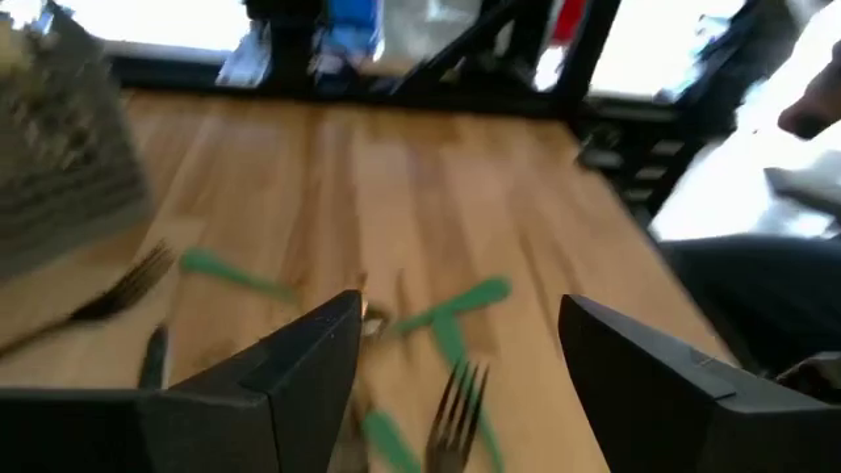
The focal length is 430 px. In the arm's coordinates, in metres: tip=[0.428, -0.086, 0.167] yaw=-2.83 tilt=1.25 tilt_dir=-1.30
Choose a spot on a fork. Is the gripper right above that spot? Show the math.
Fork: pixel (452, 402)
Spot straight below the gripper: below the image
Gap right in the image ≈ 0.027 m
Gap up in the image ≈ 0.076 m
Image right, in the arm's axes = (cos(yaw), sin(yaw)) = (cos(-2.83), sin(-2.83)) = (-0.952, -0.307)
Image up, in the arm's axes = (-sin(yaw), cos(yaw)) = (0.307, -0.952)
Move = gap right * image right + gap up * image up = 0.027 * (-0.952, -0.307) + 0.076 * (0.307, -0.952) = (-0.002, -0.081) m
Goal = tip + move = (0.428, -0.086) + (-0.002, -0.081) = (0.426, -0.167) m
Distance to move = sqrt((-0.002)^2 + (-0.081)^2) = 0.081 m
Lined up (within 0.02 m)? 0.081 >= 0.02, so no
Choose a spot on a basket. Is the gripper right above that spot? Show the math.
Basket: pixel (66, 145)
Spot straight below the gripper: below the image
Gap right in the image ≈ -0.246 m
Gap up in the image ≈ 0.192 m
Image right, in the arm's axes = (cos(yaw), sin(yaw)) = (cos(-2.83), sin(-2.83)) = (-0.952, -0.307)
Image up, in the arm's axes = (-sin(yaw), cos(yaw)) = (0.307, -0.952)
Move = gap right * image right + gap up * image up = -0.246 * (-0.952, -0.307) + 0.192 * (0.307, -0.952) = (0.293, -0.107) m
Goal = tip + move = (0.428, -0.086) + (0.293, -0.107) = (0.721, -0.193) m
Distance to move = sqrt(0.293^2 + (-0.107)^2) = 0.312 m
Lined up (within 0.02 m)? 0.312 >= 0.02, so no
